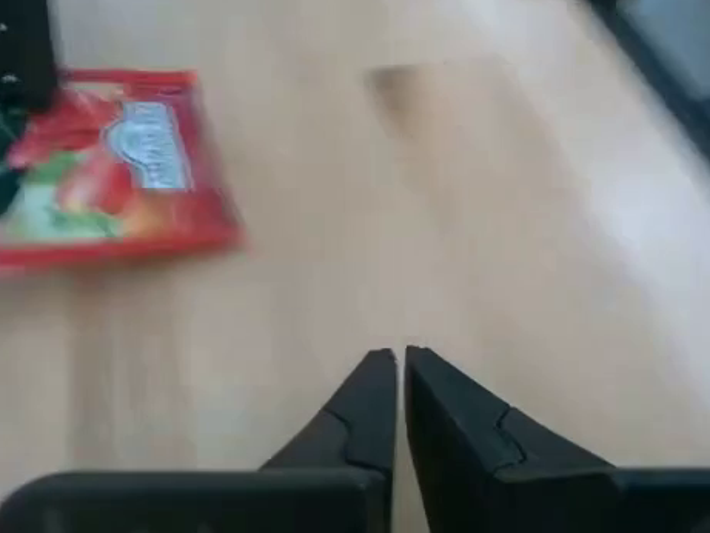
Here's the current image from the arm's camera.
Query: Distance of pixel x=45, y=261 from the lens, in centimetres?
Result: 11.7 centimetres.
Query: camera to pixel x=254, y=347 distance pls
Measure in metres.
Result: 0.124 metres.
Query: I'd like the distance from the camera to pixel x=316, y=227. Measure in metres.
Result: 0.142 metres.
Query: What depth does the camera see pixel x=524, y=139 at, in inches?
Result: 6.4 inches.
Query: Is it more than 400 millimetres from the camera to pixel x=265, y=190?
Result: No.
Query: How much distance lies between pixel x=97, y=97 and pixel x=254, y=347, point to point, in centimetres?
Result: 8.4 centimetres.
